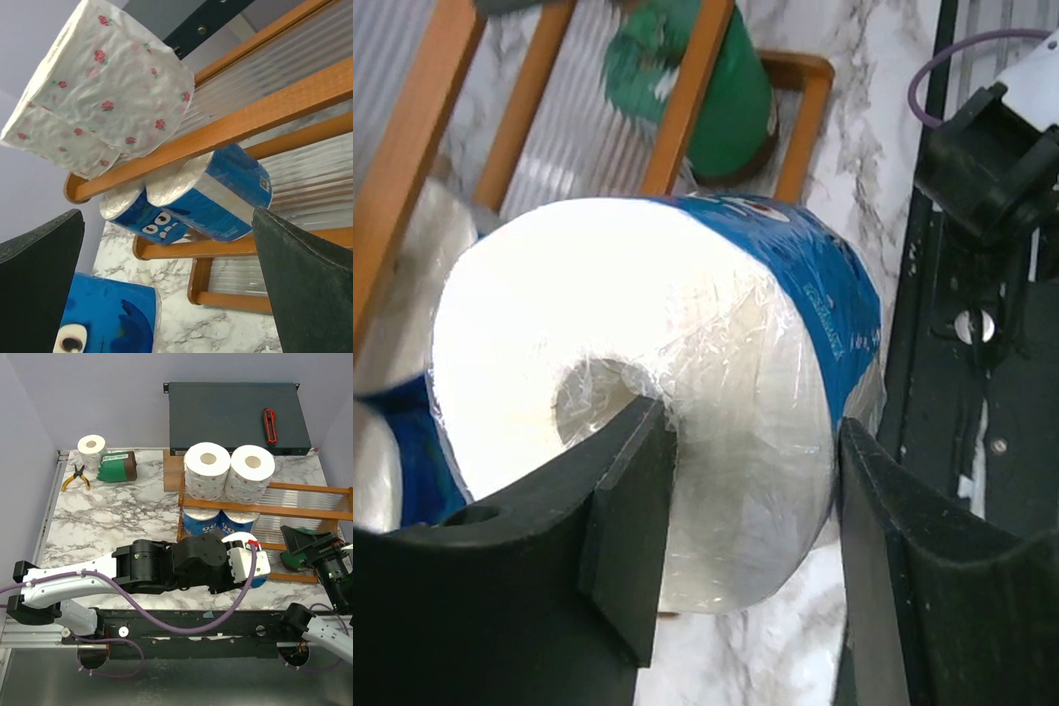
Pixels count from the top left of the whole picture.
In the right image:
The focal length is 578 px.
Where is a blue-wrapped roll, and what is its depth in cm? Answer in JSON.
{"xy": [711, 339], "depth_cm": 12.6}
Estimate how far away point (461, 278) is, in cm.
13.8
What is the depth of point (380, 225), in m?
0.243
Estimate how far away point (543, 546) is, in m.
0.060
